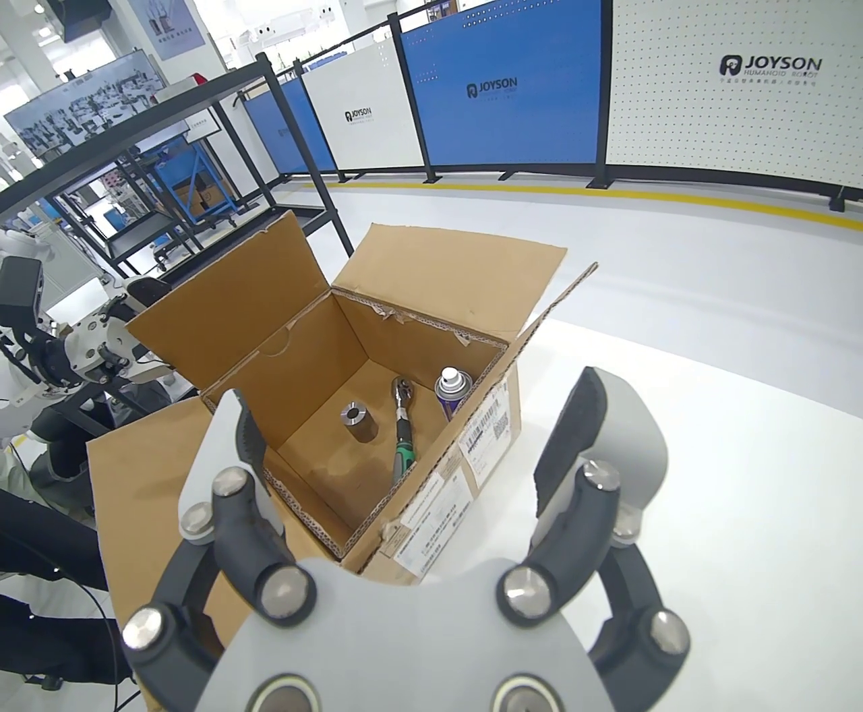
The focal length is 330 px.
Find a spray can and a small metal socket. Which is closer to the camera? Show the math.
Spray can: pixel (454, 384), depth: about 35.7 cm
Small metal socket: pixel (358, 419), depth: about 42.9 cm
Comparison: 35.7 < 42.9
Closer: spray can
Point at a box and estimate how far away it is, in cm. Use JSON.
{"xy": [259, 322], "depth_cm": 42.1}
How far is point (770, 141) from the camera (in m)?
1.426
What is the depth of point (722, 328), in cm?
111.3
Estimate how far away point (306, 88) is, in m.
2.901
